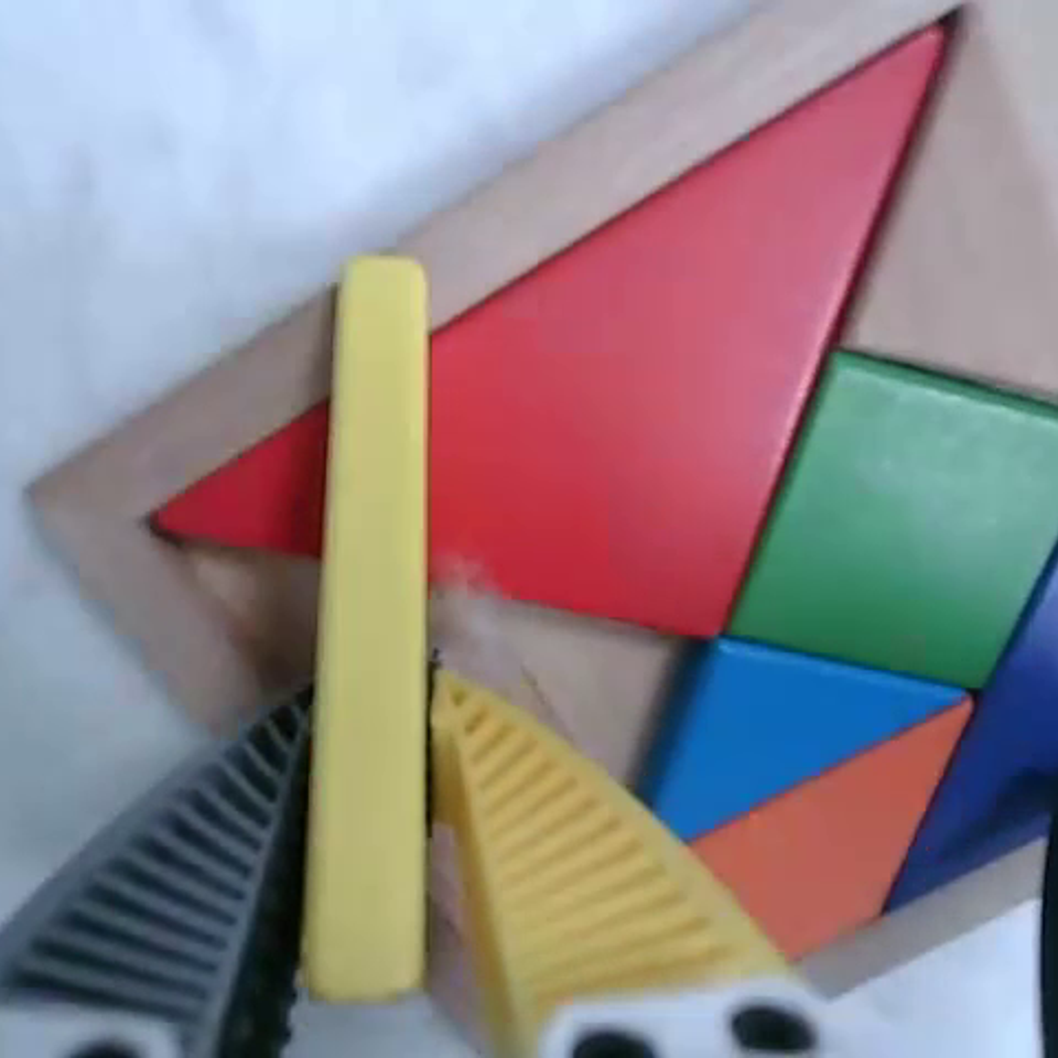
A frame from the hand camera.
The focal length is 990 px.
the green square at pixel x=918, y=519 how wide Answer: 3 cm
